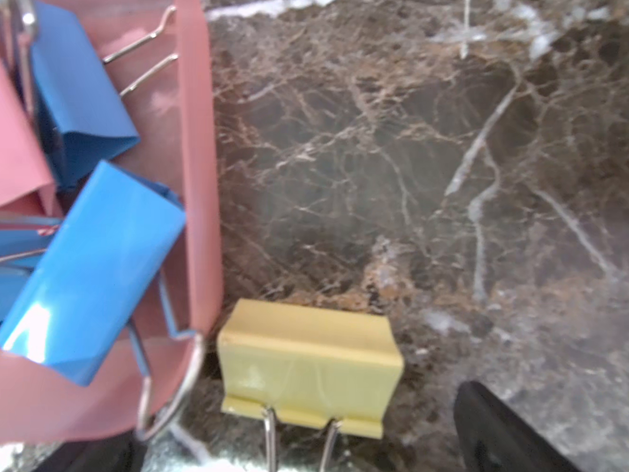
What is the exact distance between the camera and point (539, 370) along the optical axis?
112 millimetres

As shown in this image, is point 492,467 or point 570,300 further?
point 570,300

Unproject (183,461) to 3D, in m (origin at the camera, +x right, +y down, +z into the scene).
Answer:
(-0.045, 0.071, 0.109)

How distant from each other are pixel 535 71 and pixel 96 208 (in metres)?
0.147

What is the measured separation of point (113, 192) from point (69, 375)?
46mm

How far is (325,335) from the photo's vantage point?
0.097 meters

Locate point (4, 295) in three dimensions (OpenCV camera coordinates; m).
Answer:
(-0.093, 0.017, 0.092)

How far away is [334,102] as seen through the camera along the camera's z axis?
0.374ft

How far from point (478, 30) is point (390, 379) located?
0.380 feet

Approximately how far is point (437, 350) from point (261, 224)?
7.2cm

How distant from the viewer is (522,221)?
0.113 meters

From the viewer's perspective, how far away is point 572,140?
114 mm

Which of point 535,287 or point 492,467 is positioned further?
point 535,287

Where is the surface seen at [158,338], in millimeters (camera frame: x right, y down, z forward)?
(-54, 33, 109)

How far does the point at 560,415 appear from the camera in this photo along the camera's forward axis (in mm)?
111

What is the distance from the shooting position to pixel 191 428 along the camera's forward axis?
109 mm

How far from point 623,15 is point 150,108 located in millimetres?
173

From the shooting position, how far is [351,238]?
0.112 meters

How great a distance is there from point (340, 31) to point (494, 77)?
5.8 cm

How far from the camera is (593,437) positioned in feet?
0.364

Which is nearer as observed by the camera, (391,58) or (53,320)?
(53,320)
